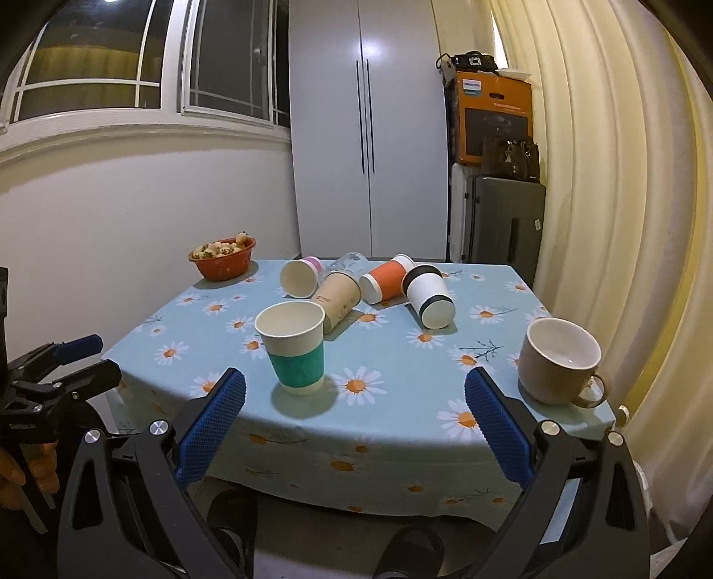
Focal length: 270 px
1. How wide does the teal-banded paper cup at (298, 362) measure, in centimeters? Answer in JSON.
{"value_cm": 6.0}
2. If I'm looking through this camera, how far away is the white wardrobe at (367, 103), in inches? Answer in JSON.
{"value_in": 55.0}
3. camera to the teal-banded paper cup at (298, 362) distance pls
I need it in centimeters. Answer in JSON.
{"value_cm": 26.9}
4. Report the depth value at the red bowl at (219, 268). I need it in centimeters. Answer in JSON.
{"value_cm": 59.4}
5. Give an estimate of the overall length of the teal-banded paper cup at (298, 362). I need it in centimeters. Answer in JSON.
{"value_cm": 10.5}
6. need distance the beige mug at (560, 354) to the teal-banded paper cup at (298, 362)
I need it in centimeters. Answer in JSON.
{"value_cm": 31.5}
